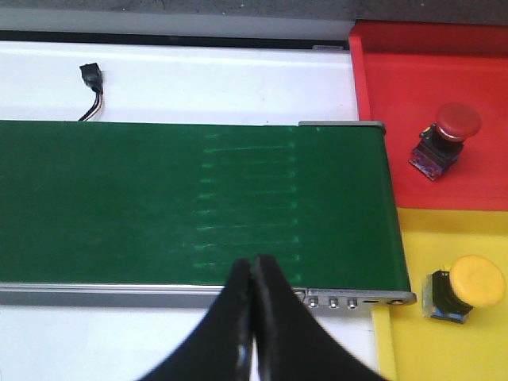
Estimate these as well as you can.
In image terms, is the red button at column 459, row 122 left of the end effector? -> No.
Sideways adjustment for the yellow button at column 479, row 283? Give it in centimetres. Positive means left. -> -15.5
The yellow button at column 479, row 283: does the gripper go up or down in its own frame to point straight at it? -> down
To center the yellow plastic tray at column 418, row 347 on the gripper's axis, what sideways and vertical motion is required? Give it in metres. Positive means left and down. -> -0.134, 0.172
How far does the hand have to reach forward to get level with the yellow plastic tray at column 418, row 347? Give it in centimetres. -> 16.1
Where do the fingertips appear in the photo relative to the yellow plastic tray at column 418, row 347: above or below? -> Above.
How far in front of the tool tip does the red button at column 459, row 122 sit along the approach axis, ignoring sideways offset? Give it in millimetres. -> 246
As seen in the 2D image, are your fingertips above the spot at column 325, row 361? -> Yes.
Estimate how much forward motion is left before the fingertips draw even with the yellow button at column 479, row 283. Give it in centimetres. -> 13.6
